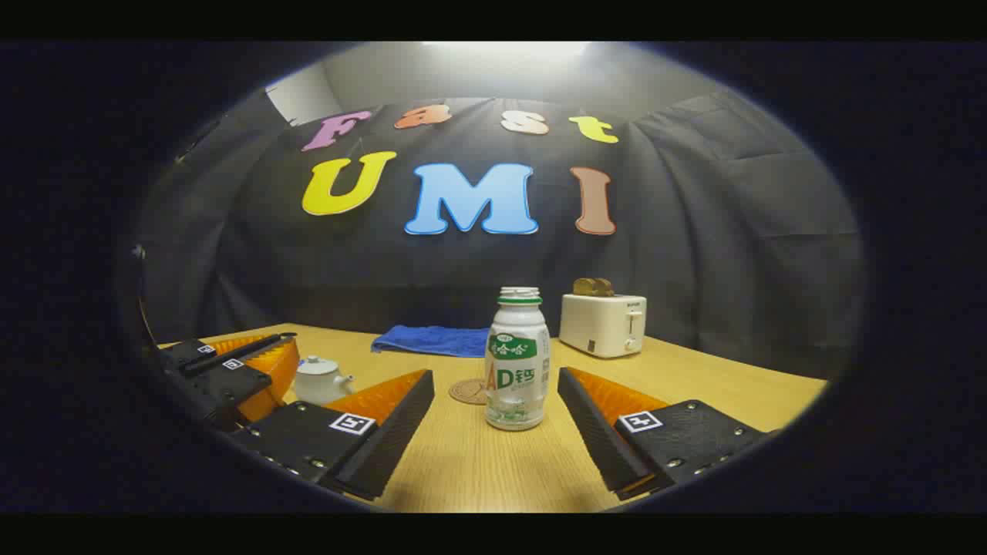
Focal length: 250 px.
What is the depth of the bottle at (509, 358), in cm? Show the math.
Physical span ≈ 6.0 cm
Edges: (485, 358), (549, 358)
Apparent span = 549 - 485 = 64 px
Distance from the camera = focal length × physical span / apparent span = 250 × 6.0 / 64 = 23.4 cm
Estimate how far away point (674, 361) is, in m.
0.413
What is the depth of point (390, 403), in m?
0.105
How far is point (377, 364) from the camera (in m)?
0.436
